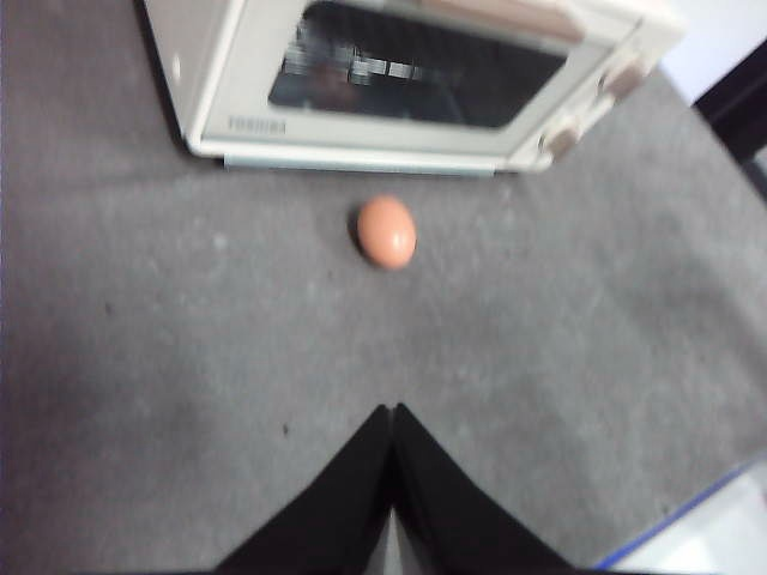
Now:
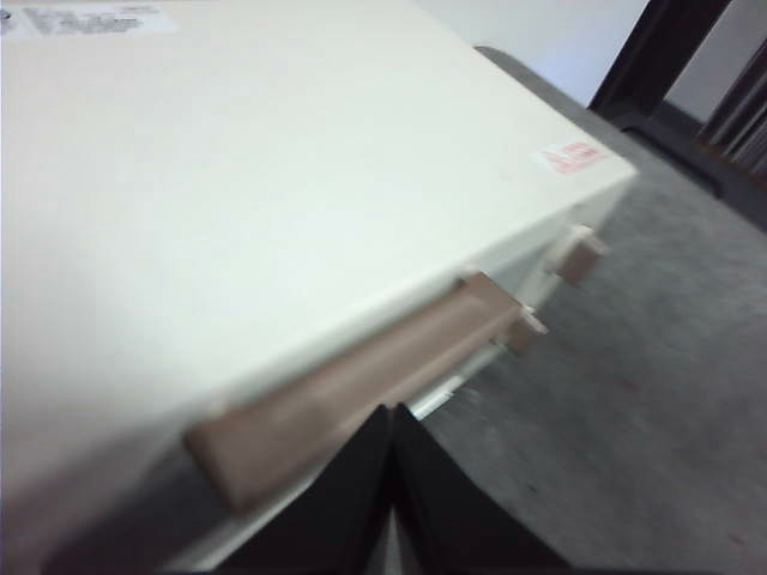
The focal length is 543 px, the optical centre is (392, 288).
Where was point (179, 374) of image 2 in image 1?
out of view
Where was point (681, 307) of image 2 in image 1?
[686, 227]
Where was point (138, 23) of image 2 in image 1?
out of view
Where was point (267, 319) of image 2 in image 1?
out of view
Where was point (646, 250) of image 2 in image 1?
[677, 183]
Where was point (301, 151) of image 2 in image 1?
out of view
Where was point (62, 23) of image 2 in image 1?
out of view
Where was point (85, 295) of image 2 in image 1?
out of view
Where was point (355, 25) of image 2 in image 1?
out of view
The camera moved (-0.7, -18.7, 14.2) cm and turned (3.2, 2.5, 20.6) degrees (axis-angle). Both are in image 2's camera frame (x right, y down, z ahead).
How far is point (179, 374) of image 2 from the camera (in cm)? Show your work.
Match in image 1: out of view, so can't triangulate
Estimated depth ≈ 14.6 cm
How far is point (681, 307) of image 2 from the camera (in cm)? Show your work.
Match in image 1: (686, 227)
Lens distortion: small
Corrected for the turn = (686, 227) rotated by (-3.2, -2.5, -20.6) degrees = (620, 166)
Disparity in y = 166 - 307 = -141 px
Pixels from centre = 166 - 288 = -122 px
Depth = (focal length · move down - pixels from centre · move ahead) / disparity = (543 · (-18.7) - (-122) · 14.2) / (-141) = (-10154.1 - (-1732.4)) / (-141) = -8421.7 / (-141) = 59.7 cm
